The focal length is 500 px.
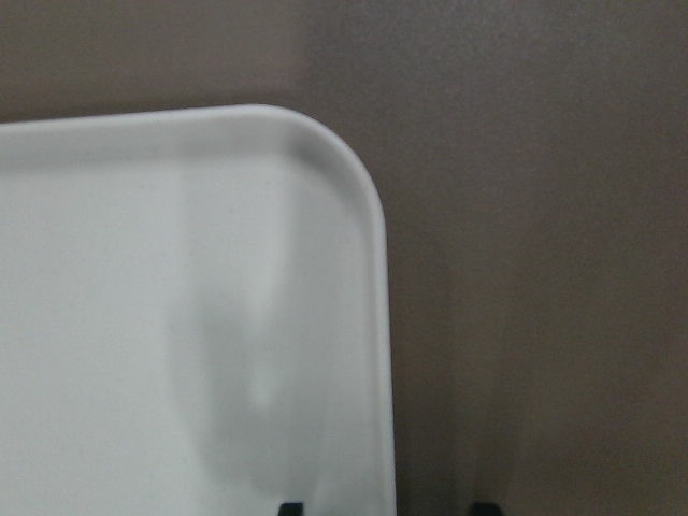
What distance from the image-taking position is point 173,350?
0.146 meters

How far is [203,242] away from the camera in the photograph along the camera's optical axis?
14.2 cm

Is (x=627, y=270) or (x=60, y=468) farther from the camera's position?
(x=60, y=468)

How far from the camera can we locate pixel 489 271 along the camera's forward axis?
0.449 ft

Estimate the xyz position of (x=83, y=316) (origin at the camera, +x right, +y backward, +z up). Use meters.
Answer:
(-0.078, -0.147, -0.018)

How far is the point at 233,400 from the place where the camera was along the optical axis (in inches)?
5.73

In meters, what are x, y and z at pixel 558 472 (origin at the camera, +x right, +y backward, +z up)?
(0.061, -0.142, -0.062)

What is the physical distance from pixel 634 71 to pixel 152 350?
0.497 feet

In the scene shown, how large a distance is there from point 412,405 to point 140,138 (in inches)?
4.25

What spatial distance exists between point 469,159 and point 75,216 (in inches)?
4.47

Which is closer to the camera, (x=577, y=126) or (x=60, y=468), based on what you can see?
(x=577, y=126)

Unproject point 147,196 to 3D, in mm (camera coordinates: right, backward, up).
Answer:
(-57, -142, 17)

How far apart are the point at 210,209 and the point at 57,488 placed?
10.0 cm

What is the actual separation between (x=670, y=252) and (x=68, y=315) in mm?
170

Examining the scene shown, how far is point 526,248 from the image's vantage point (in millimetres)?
135

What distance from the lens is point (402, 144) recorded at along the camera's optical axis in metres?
0.136

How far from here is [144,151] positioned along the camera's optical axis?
14.0 cm

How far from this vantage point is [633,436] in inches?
5.41

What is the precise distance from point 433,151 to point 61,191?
0.353ft

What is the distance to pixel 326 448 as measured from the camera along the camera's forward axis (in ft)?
0.476
